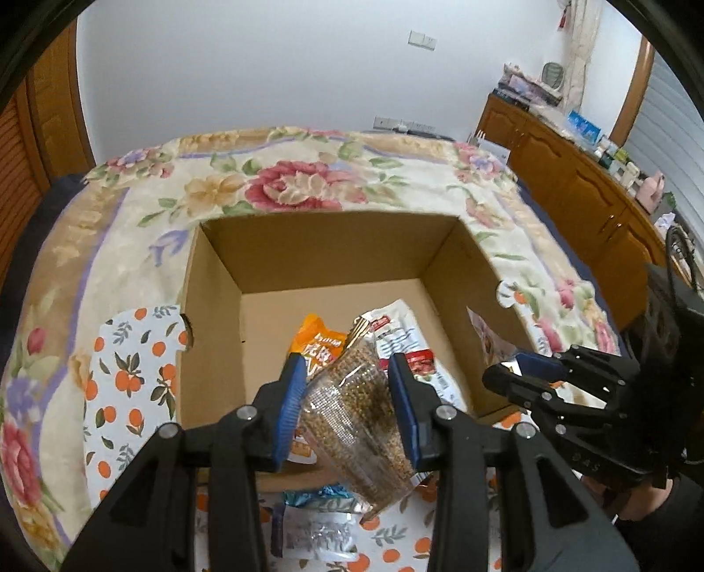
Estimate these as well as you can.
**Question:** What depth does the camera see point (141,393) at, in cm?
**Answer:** around 23.4 cm

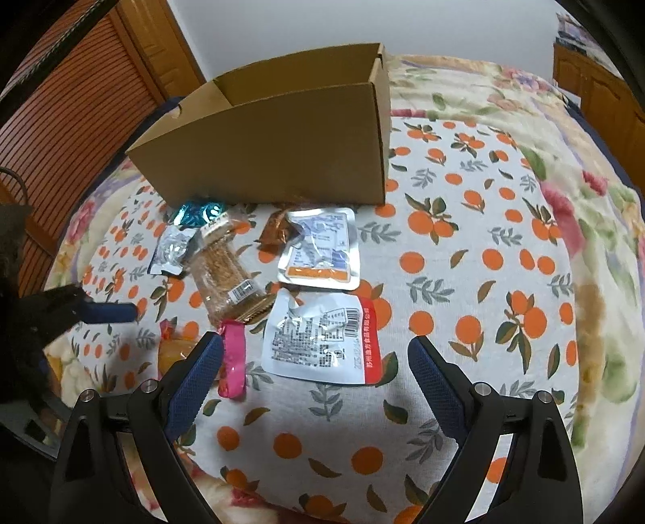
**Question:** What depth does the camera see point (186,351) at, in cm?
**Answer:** around 16.0 cm

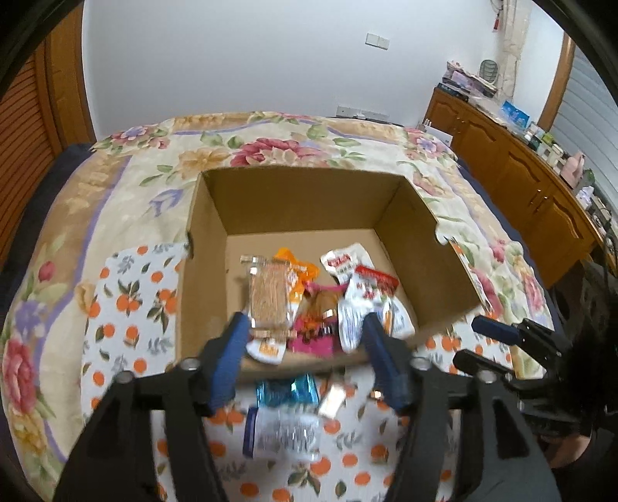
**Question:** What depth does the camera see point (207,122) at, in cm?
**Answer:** around 66.2 cm

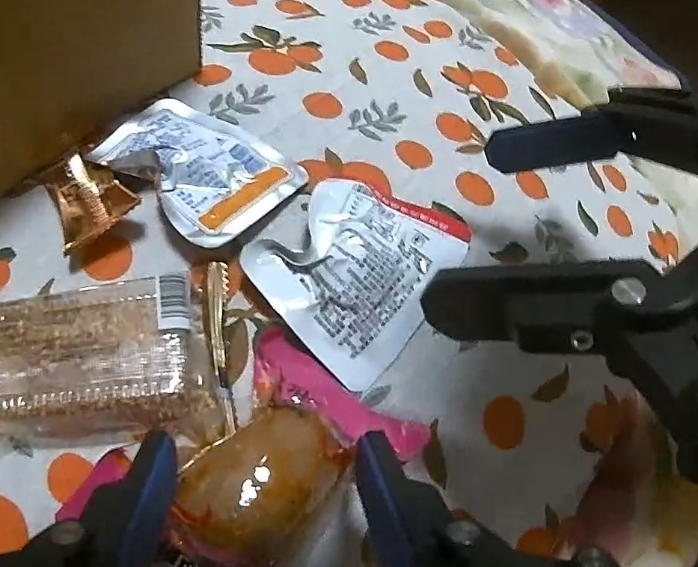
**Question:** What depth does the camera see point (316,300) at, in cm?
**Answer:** around 16.2 cm

